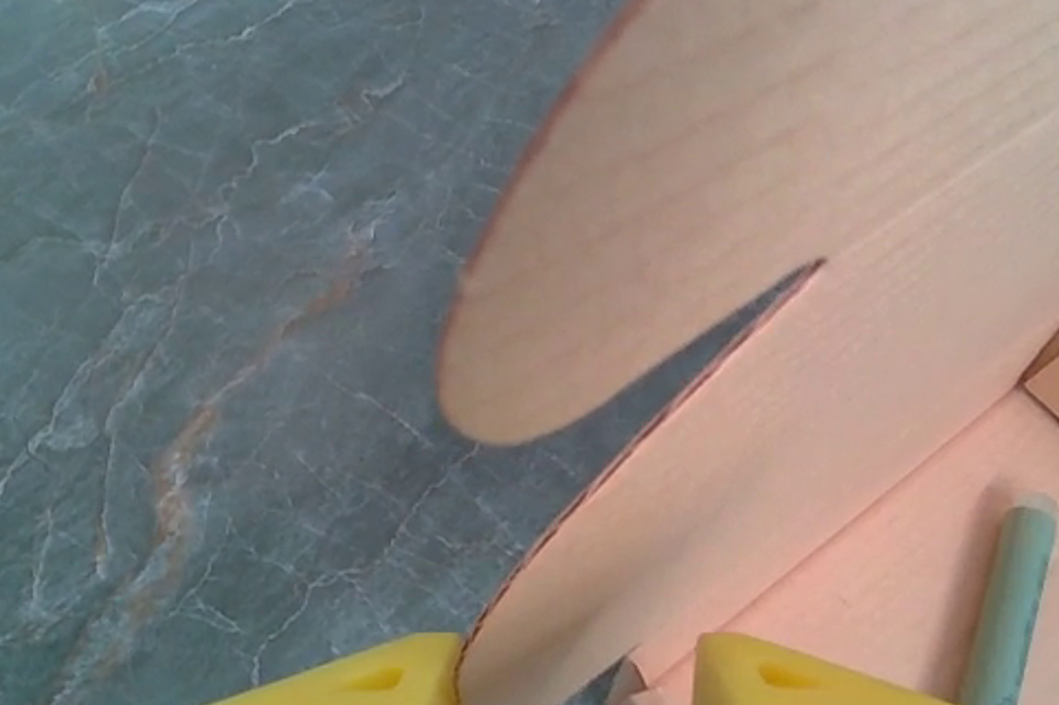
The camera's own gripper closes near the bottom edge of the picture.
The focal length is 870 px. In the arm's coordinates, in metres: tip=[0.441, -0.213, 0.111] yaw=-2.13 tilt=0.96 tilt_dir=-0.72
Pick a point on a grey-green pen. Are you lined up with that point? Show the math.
Grey-green pen: at (998, 664)
Going straight down, the gripper lands at: (576, 675)
Gap right in the image ≈ 0.113 m
Gap up in the image ≈ 0.015 m
Image right, in the arm's axes = (cos(yaw), sin(yaw)) = (cos(-2.13), sin(-2.13)) = (-0.531, -0.848)
Image up, in the arm's axes = (-sin(yaw), cos(yaw)) = (0.848, -0.531)
Move = gap right · image right + gap up · image up = 0.113 · (-0.531, -0.848) + 0.015 · (0.848, -0.531) = (-0.047, -0.104) m
New position = tip + move = (0.441, -0.213) + (-0.047, -0.104) = (0.394, -0.317) m
Length of the move = √((-0.047)² + (-0.104)²) = 0.114 m
Lined up (within 0.02 m)? 0.114 ≥ 0.02, so no
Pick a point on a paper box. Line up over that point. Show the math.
Paper box: at (943, 66)
Going straight down, the gripper lands at: (576, 675)
Gap right in the image ≈ 0.015 m
Gap up in the image ≈ 0.033 m
Image right, in the arm's axes = (cos(yaw), sin(yaw)) = (cos(-2.13), sin(-2.13)) = (-0.531, -0.848)
Image up, in the arm's axes = (-sin(yaw), cos(yaw)) = (0.848, -0.531)
Move = gap right · image right + gap up · image up = 0.015 · (-0.531, -0.848) + 0.033 · (0.848, -0.531) = (0.020, -0.030) m
New position = tip + move = (0.441, -0.213) + (0.020, -0.030) = (0.461, -0.243) m
Length of the move = √(0.020² + (-0.030)²) = 0.036 m
Lined up before the move (within 0.02 m)? 0.036 ≥ 0.02, so no
